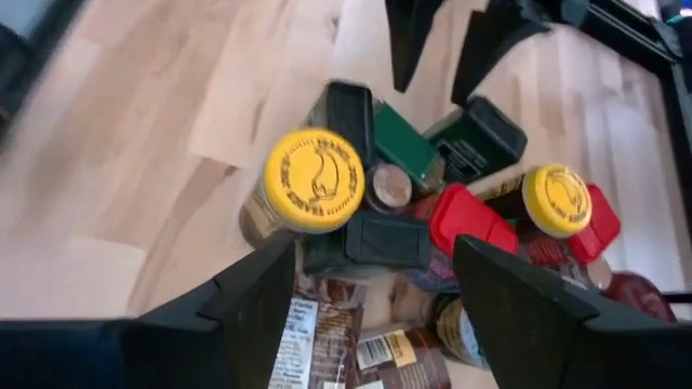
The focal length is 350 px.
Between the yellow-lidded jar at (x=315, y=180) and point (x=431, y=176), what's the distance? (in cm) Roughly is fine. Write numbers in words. fourteen centimetres
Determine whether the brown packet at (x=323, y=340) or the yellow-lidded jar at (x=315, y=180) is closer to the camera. the yellow-lidded jar
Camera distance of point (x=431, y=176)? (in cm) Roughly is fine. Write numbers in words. twenty-seven centimetres
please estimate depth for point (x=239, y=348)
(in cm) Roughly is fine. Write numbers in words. seven centimetres
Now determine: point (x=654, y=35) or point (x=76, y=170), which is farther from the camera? point (x=654, y=35)
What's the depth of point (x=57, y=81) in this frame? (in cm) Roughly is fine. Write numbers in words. twenty-three centimetres
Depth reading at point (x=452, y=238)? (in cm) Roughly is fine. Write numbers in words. twenty-two centimetres
